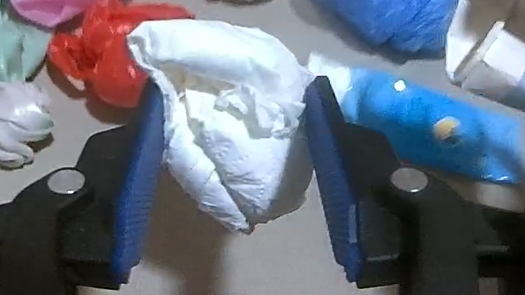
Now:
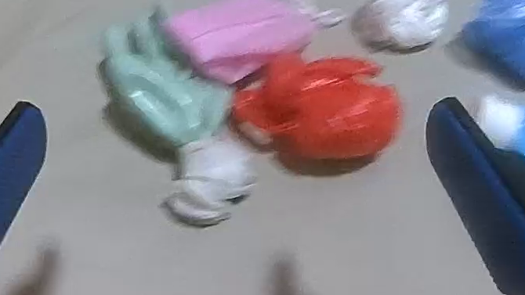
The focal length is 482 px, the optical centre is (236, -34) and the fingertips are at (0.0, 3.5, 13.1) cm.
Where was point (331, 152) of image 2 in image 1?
[126, 101]
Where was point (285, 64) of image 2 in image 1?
[100, 9]
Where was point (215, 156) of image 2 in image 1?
[13, 97]
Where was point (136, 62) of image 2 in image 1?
out of view
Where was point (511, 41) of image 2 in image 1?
out of view
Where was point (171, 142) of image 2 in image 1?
out of view
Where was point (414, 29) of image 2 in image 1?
out of view
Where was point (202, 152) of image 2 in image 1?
[3, 92]
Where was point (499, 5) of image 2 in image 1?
out of view
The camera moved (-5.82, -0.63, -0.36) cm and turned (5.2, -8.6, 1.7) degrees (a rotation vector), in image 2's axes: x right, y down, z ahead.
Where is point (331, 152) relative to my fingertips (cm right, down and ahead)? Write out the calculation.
Same point in image 1: (126, 101)
Lens distortion: too large to triangulate
Depth by eye ≈ 20.9 cm
Right of the camera ≈ 4.4 cm
Down from the camera ≈ 8.7 cm
Offset = (right, down, depth) − fingertips = (4.4, 8.7, 20.9) − (0.0, 3.5, 13.1) = (4.4, 5.2, 7.8) cm
Is that point where the fingertips would close? no
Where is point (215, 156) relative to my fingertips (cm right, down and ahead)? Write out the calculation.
Same point in image 1: (13, 97)
Lens distortion: too large to triangulate
Depth by eye ≈ 20.4 cm
Right of the camera ≈ -0.9 cm
Down from the camera ≈ 8.5 cm
Offset = (right, down, depth) − fingertips = (-0.9, 8.5, 20.4) − (0.0, 3.5, 13.1) = (-0.9, 5.0, 7.3) cm
Is that point where the fingertips would close? no
